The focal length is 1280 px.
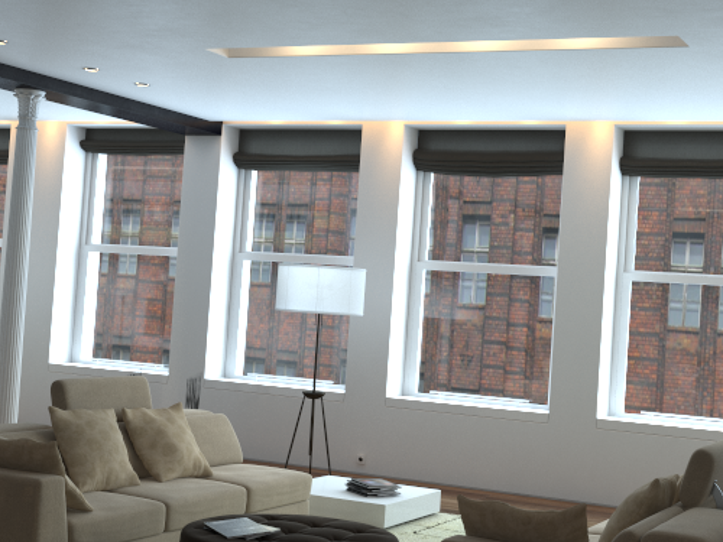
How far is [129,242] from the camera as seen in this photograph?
12.6 metres

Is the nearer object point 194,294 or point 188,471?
point 188,471

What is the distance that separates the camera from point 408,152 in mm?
11015

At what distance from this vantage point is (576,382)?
10.1 meters

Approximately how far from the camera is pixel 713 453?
552 centimetres

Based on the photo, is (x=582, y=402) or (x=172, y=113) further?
(x=172, y=113)

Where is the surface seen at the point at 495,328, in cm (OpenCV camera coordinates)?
(113, 49, 1080)

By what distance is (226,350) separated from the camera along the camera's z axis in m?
12.0

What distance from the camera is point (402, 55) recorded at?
7.84 metres

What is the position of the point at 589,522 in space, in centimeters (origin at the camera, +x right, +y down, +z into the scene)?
(163, 180, 916)

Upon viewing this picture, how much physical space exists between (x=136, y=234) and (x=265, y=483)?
17.9 feet

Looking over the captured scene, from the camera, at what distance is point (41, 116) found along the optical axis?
39.6 feet

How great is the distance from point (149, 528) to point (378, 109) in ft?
14.9

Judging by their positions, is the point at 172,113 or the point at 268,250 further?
the point at 268,250

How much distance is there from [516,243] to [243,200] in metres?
2.75

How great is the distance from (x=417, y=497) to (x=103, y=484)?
8.34 ft

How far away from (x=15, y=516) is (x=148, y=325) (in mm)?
6558

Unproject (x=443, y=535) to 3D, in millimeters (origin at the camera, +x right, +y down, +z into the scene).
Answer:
(524, 1689, 8202)

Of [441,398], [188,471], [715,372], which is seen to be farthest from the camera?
[441,398]

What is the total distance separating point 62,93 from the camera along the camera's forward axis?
9794 millimetres

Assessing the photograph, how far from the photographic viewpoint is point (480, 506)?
498 centimetres

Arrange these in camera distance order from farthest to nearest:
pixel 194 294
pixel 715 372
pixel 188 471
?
pixel 194 294 > pixel 715 372 > pixel 188 471

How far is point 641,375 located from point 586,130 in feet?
6.59
